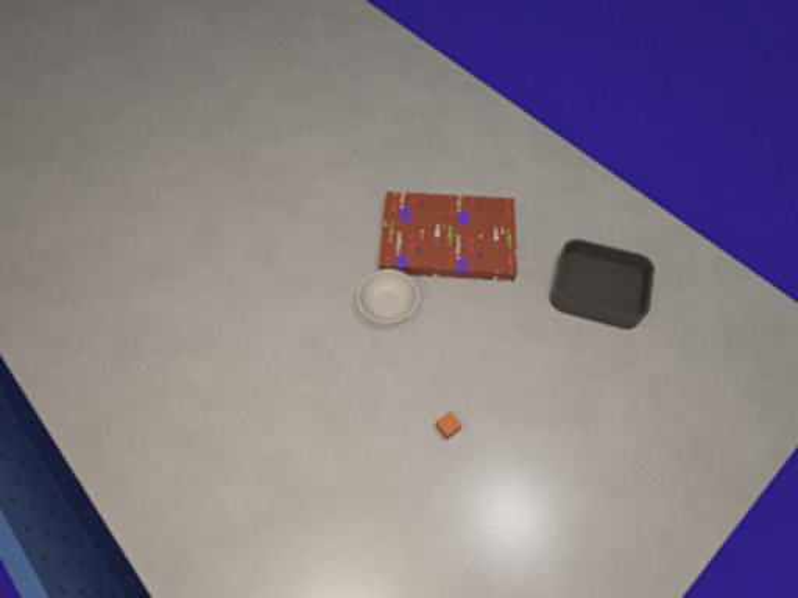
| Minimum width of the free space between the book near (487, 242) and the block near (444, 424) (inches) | 8.5 |
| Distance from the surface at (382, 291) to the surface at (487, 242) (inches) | 7.0 |
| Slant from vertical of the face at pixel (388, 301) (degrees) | 90 |
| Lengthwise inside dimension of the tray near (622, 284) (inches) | 4.9 |
